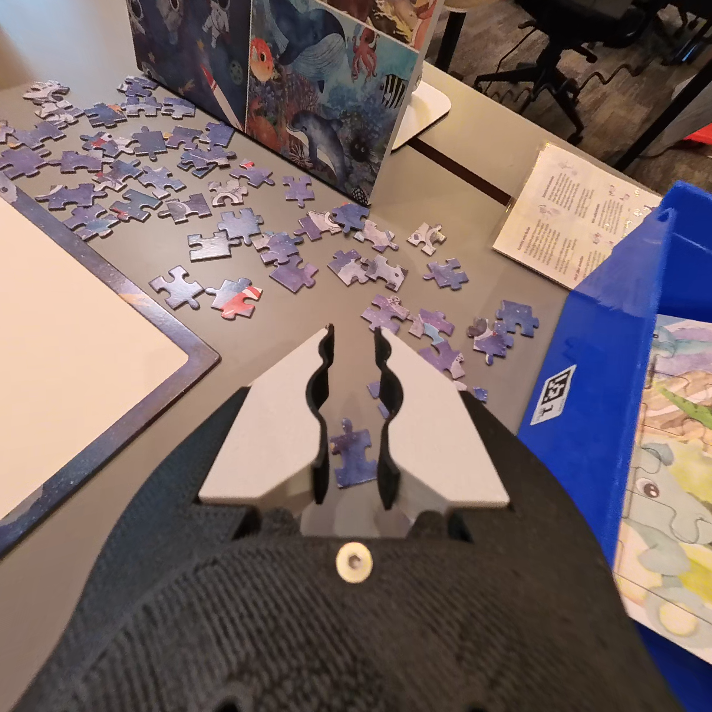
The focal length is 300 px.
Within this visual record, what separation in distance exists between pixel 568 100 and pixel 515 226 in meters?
2.03

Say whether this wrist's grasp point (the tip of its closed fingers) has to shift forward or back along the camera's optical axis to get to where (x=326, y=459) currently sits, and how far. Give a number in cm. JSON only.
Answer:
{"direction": "back", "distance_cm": 7.3}

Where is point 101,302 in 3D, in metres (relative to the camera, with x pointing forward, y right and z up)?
(0.215, -0.184, 0.038)

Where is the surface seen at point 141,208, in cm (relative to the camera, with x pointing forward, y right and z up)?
(25.6, -18.4, 12.6)

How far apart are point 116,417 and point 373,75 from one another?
0.999ft

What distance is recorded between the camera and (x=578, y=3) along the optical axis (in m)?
1.25

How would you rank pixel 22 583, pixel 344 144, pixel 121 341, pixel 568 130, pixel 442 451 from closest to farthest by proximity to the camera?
1. pixel 442 451
2. pixel 22 583
3. pixel 121 341
4. pixel 344 144
5. pixel 568 130

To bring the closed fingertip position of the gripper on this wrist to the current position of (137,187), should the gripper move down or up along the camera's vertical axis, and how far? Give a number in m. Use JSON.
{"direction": "up", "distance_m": 0.135}

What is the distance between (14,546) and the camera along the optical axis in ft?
0.52

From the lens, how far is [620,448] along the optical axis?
11.3cm

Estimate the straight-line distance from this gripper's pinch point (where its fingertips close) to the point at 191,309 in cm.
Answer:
14.4

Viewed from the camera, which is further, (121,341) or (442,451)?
(121,341)

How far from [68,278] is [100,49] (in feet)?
1.04

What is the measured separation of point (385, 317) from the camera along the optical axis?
24.2 centimetres

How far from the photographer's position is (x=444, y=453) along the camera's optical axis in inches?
2.89

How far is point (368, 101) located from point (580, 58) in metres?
3.17

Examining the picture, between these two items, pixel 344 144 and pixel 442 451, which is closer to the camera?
pixel 442 451

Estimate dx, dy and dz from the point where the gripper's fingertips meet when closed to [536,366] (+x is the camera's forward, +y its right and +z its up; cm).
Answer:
(9.1, 14.7, -2.3)

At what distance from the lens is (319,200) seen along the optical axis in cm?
28.7

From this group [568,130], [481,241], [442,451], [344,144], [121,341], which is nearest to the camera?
[442,451]

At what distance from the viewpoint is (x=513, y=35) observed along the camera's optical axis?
2175 mm

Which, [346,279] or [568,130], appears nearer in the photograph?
[346,279]

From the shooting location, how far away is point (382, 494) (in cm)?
8.0

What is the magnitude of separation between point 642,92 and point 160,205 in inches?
130.44

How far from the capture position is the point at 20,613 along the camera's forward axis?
14.6 centimetres

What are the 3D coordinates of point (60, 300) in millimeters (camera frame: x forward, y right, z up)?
(212, -210, 39)

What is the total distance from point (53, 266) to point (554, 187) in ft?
1.59
